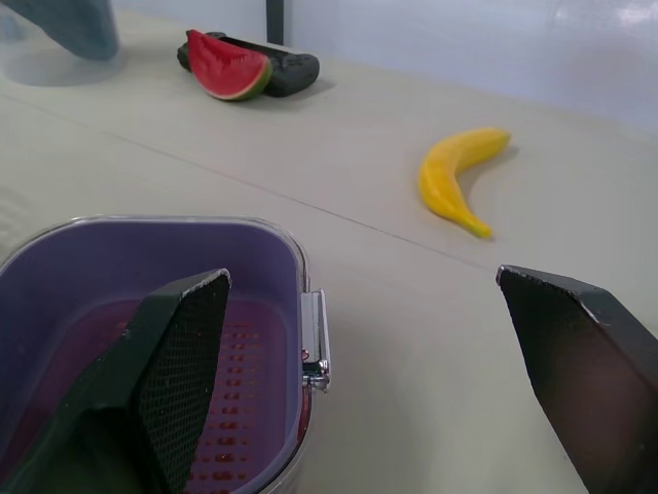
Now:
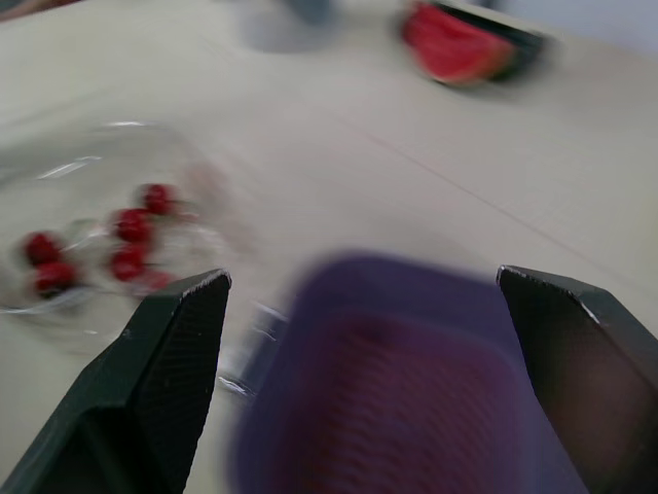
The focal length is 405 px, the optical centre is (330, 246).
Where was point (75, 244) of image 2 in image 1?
out of view
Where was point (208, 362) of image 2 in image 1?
on the gripper
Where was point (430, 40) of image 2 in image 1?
[206, 64]
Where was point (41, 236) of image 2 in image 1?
out of view
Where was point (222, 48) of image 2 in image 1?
out of view
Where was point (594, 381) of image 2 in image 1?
on the gripper
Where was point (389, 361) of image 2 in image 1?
hidden
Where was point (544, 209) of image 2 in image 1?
[312, 186]
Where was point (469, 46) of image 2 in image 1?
[238, 65]
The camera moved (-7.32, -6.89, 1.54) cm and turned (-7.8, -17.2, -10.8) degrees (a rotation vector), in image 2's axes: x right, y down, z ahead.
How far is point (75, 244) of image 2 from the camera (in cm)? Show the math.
Same point in image 1: out of view, so can't triangulate
Estimated depth ≈ 34.1 cm
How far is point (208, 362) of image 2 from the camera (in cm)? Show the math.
Same point in image 1: it moves with the camera, so can't triangulate
Estimated depth ≈ 8.3 cm
